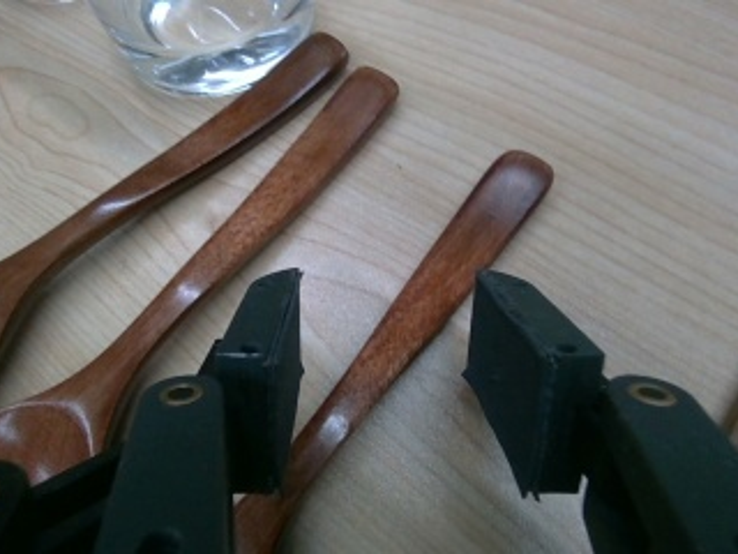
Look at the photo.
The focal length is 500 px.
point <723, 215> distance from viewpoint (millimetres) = 134
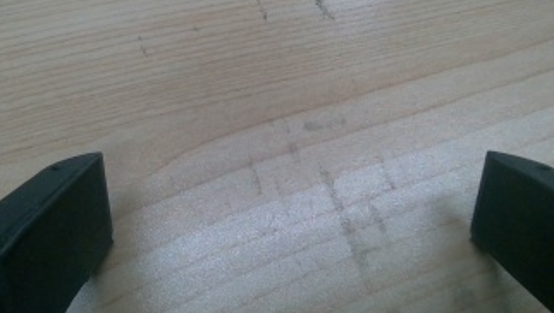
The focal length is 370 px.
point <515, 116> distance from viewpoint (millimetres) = 117
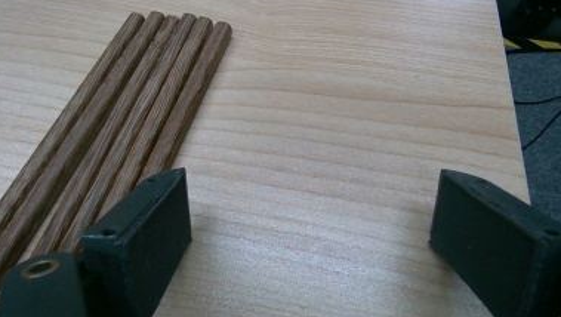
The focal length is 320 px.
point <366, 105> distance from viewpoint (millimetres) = 129
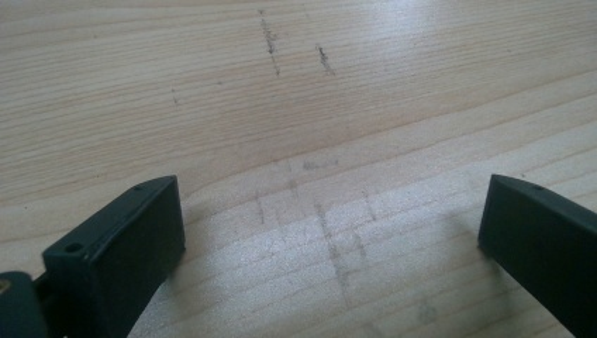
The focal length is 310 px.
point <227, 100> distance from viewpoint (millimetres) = 121
